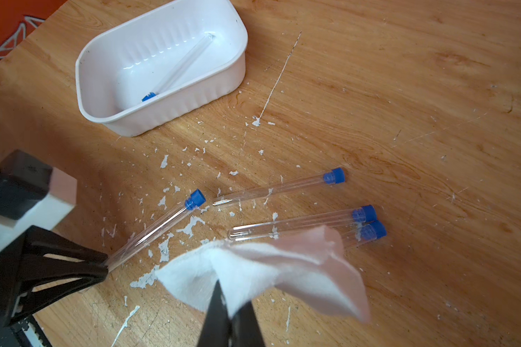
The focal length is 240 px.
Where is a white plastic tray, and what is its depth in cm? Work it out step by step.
Location: (124, 61)
Endpoints: (138, 16), (183, 114)
Span in pixels = √((183 - 138)² + (114 - 16)²) = 108 px
Actual span ≈ 17.1 cm
Depth = focal length × actual span / span in pixels = 240 × 17.1 / 108 = 38.0 cm
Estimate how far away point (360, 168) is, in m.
0.285
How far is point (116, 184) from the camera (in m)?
0.337
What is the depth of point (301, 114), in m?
0.329
